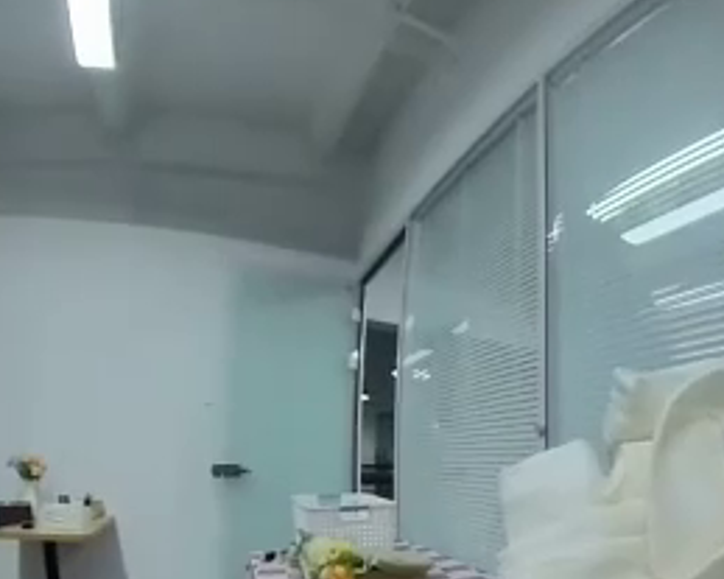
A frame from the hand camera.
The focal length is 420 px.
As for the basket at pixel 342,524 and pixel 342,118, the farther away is pixel 342,118.
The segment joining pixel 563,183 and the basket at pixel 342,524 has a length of 3.8 ft.
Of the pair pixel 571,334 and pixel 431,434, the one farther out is pixel 431,434.
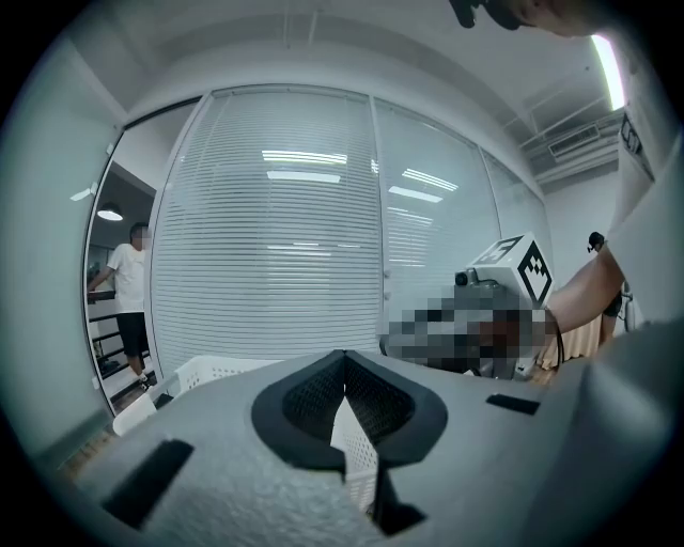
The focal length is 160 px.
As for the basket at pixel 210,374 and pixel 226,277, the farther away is pixel 226,277.
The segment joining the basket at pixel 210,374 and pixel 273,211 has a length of 2.0 ft.
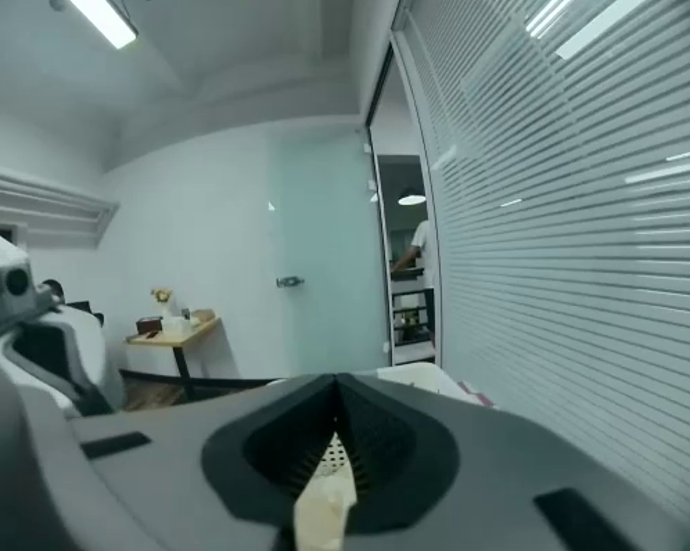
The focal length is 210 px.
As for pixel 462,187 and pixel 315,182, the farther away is pixel 315,182.
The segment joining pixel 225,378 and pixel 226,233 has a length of 4.6 ft.
